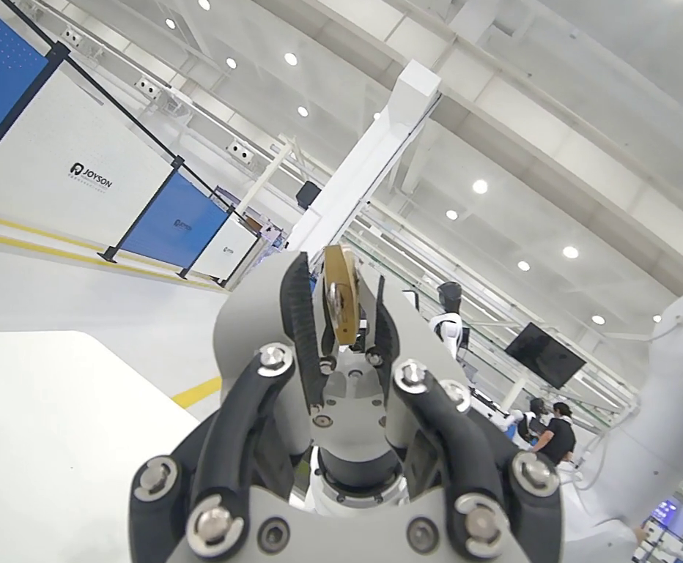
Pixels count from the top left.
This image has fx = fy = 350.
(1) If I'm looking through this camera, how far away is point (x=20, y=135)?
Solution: Its depth is about 203.4 cm.
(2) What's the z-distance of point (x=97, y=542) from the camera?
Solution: About 31.6 cm from the camera.
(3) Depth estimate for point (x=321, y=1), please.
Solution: The depth is 545.6 cm.
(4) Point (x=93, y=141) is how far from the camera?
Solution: Roughly 250.3 cm.
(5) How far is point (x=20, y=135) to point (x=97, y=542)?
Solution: Estimated: 262.9 cm.
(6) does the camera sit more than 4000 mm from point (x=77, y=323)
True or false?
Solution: False
